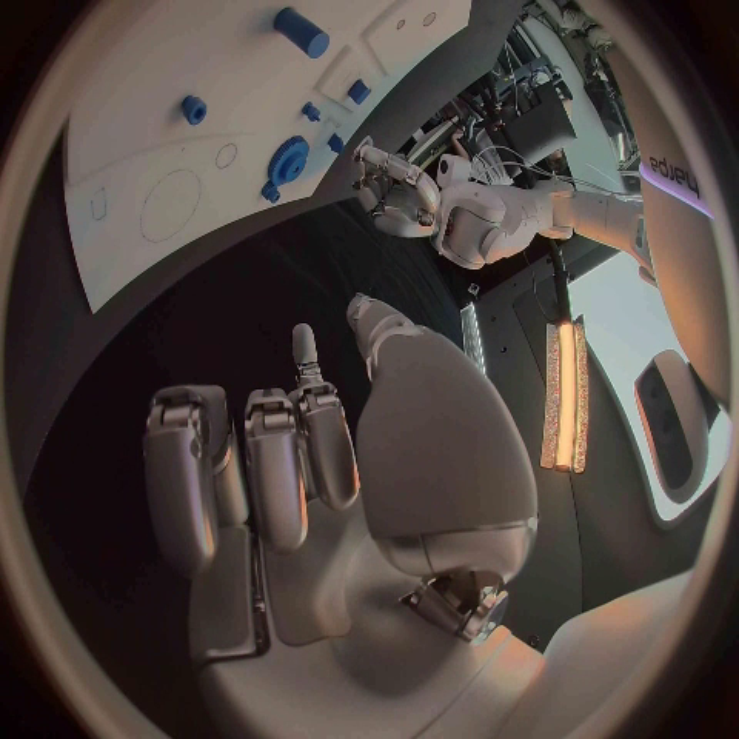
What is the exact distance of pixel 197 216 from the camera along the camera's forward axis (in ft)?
0.517

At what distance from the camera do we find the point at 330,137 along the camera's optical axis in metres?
0.244

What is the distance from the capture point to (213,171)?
132 mm

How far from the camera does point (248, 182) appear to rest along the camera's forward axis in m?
0.191

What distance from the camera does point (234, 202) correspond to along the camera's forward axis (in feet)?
0.649

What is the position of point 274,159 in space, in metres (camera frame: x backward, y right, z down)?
(-0.189, -0.109, -0.205)

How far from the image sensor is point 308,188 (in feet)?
1.104

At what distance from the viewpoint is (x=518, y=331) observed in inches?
68.26

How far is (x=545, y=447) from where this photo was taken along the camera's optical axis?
0.428 metres

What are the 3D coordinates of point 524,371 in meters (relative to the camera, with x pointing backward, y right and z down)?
(-1.518, 1.418, 0.019)

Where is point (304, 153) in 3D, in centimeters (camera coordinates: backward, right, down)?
(-20.8, -7.8, -22.6)

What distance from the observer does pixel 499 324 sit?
77.39 inches
